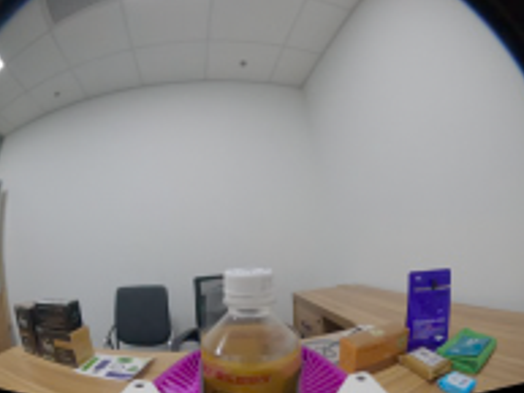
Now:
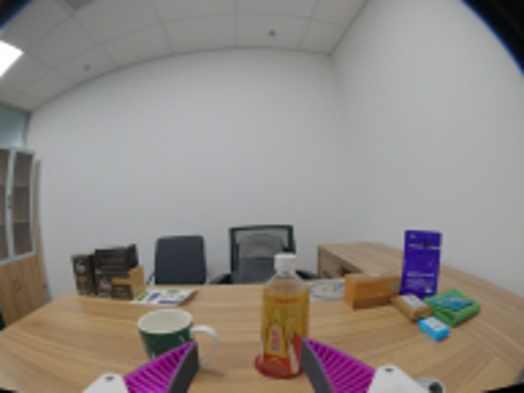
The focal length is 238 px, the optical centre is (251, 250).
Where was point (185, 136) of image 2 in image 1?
[148, 176]
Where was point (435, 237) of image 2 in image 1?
[445, 274]
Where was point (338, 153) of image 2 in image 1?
[309, 191]
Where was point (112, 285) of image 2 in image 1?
[55, 348]
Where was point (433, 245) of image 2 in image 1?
[441, 284]
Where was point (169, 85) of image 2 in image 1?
[135, 119]
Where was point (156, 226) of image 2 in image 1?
[116, 274]
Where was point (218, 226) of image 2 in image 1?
[183, 275]
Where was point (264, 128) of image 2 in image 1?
[231, 168]
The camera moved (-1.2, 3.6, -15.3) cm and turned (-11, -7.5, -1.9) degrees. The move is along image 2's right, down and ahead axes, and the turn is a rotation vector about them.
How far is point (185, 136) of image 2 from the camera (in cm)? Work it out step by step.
Same point in image 1: (148, 176)
Lens distortion: too large to triangulate
Depth by eye ≈ 165.9 cm
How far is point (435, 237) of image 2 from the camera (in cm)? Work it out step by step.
Same point in image 1: (445, 274)
Lens distortion: too large to triangulate
Depth by eye ≈ 49.5 cm
